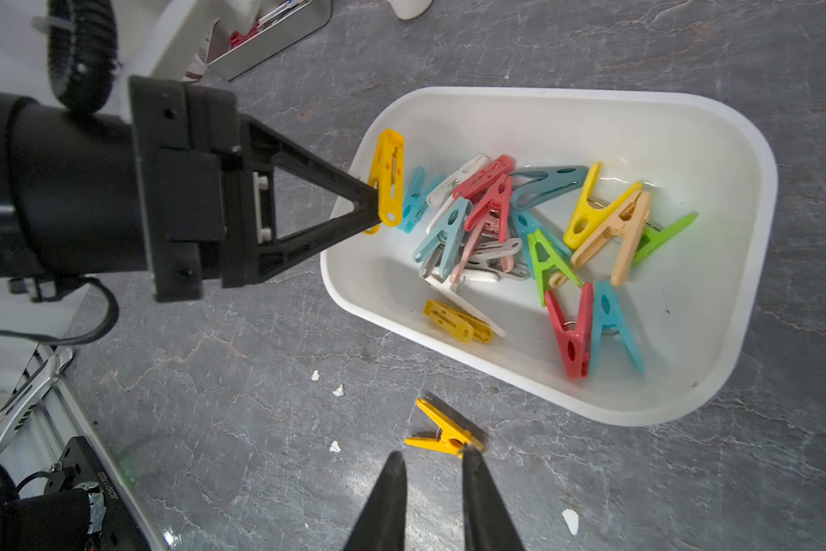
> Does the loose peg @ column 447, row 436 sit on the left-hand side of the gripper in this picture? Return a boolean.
False
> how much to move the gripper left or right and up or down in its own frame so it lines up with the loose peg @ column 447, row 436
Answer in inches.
0.5 right / 4.0 down
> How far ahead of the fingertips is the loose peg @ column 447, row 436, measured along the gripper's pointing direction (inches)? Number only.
3.9
